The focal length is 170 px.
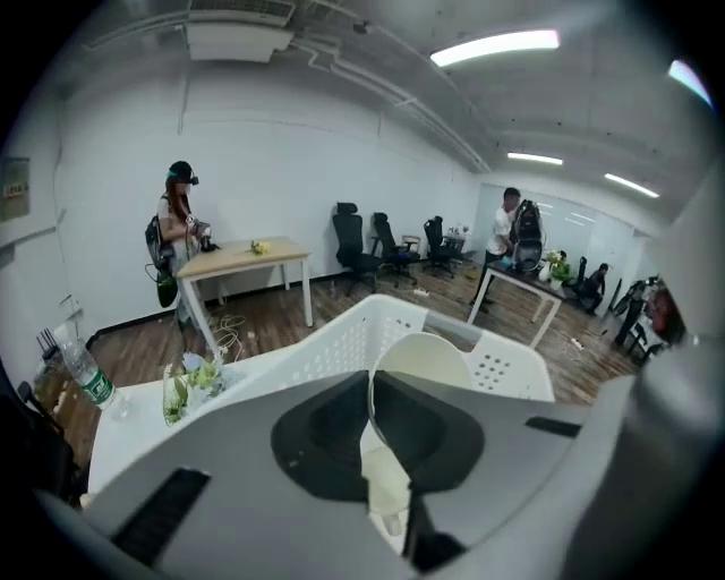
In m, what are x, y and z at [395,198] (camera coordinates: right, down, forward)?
(0.543, -1.614, 2.842)

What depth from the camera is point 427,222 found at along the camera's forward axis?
3112 millimetres

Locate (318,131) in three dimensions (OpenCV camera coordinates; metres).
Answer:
(-0.597, -2.002, 1.688)

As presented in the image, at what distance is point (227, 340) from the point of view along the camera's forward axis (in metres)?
1.32

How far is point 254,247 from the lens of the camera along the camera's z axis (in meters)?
1.18

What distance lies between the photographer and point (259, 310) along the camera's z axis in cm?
178.4

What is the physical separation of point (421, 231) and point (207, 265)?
3.72 meters

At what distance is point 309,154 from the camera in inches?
69.77

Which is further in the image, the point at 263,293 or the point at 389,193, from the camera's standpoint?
the point at 389,193

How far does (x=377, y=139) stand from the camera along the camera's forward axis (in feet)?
7.12

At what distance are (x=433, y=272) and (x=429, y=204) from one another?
1.52m

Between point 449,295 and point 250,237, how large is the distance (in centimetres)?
292.5

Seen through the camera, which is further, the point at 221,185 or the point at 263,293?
the point at 263,293

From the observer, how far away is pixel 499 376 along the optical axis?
0.19 m

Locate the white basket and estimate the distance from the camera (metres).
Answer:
[341, 330], 0.212 metres

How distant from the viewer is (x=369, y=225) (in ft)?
9.04

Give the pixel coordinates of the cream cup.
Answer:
[431, 361]

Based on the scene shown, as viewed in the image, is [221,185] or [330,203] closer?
[221,185]

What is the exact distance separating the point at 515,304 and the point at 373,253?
2665mm
